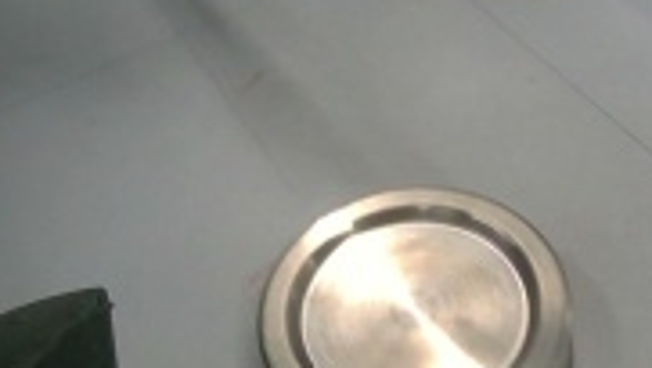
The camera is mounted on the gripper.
Is the lid @ (419, 330) or is point (437, 16) the farther one from the camera?
Answer: point (437, 16)
Range to point (502, 34) in cm? Round it.
Answer: about 27 cm
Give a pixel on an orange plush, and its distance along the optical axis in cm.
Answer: orange plush not found
